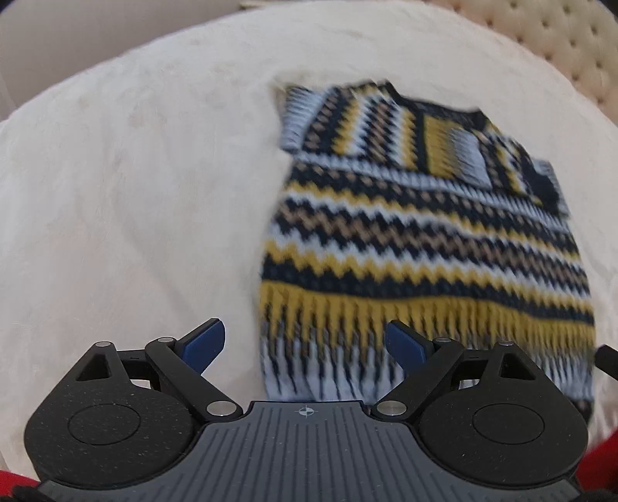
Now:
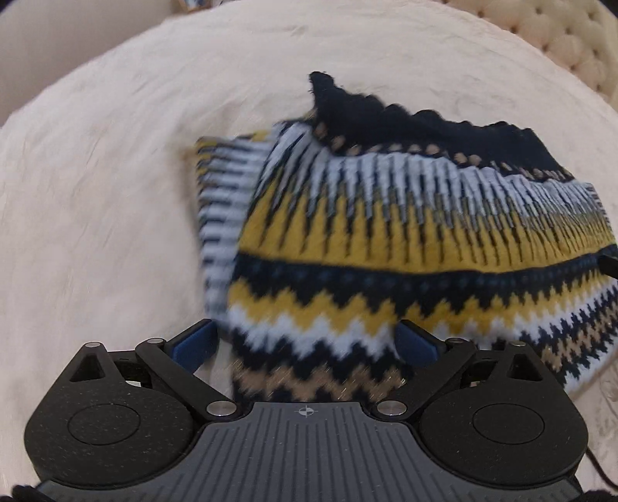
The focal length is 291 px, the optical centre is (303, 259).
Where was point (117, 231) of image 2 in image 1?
[236, 119]
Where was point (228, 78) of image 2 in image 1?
[306, 59]
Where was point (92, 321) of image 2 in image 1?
[214, 152]
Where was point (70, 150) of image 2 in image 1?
[196, 78]
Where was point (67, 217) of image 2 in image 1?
[199, 109]
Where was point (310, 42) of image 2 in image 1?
[366, 45]
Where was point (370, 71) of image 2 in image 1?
[404, 70]
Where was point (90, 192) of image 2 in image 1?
[216, 100]
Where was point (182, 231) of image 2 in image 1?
[275, 124]
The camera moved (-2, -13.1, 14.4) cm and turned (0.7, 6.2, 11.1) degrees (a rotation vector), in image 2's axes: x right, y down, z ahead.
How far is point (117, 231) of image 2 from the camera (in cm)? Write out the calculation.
Match in image 1: (236, 119)
Lens distortion: too large to triangulate
Depth ≈ 17.5 cm
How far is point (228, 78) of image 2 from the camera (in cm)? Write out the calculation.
Match in image 1: (306, 59)
Lens distortion: too large to triangulate
Depth ≈ 29.3 cm
